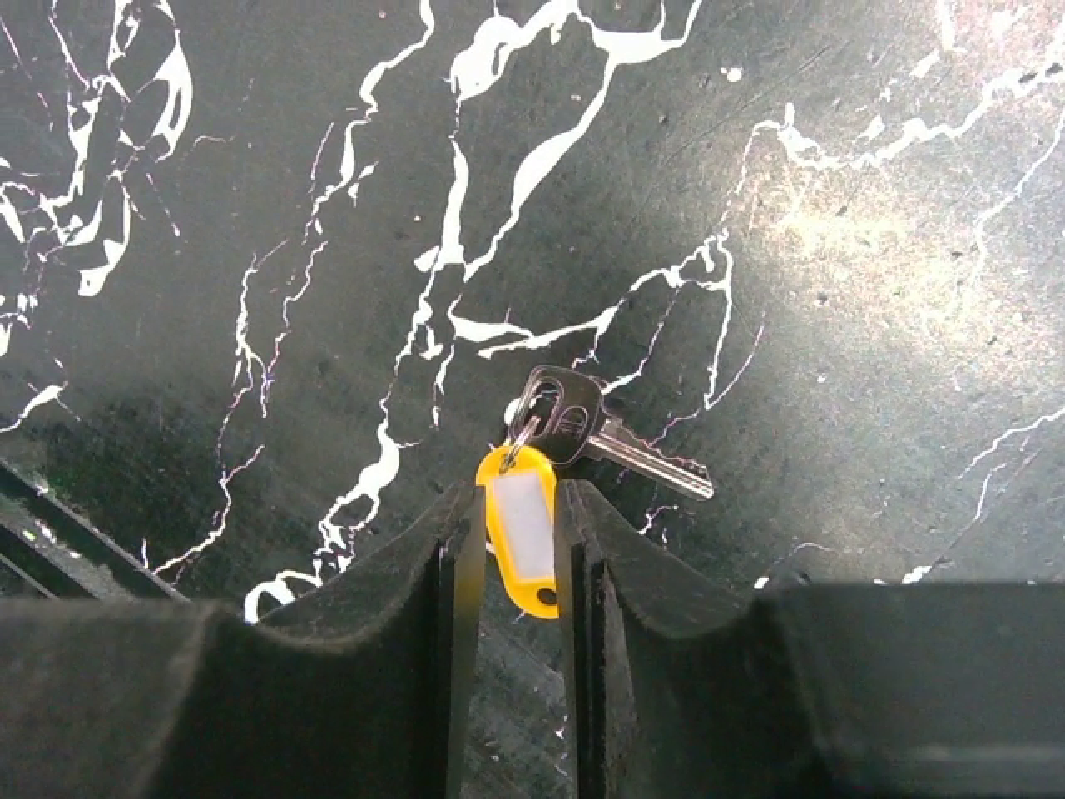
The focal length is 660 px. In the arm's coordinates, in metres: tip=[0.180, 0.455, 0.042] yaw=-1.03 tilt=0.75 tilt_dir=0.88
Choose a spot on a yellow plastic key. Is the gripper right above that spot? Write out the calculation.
Yellow plastic key: pixel (520, 498)
Spot straight below the gripper: (521, 459)
Error right in the picture ≈ 0.000 m
Error up in the picture ≈ -0.010 m
Picture right, in the arm's axes = (cos(yaw), sin(yaw)) = (cos(-1.03), sin(-1.03)) = (0.515, -0.857)
Picture up, in the arm's axes = (-sin(yaw), cos(yaw)) = (0.857, 0.515)
Move = error right × picture right + error up × picture up = 0.000 × (0.515, -0.857) + (-0.010) × (0.857, 0.515) = (-0.009, -0.005) m
Target = tip + move = (0.180, 0.455) + (-0.009, -0.005) = (0.171, 0.450) m
Distance to move = √((-0.009)² + (-0.005)²) = 0.010 m
Lined up (within 0.02 m)? 0.010 < 0.02, so yes
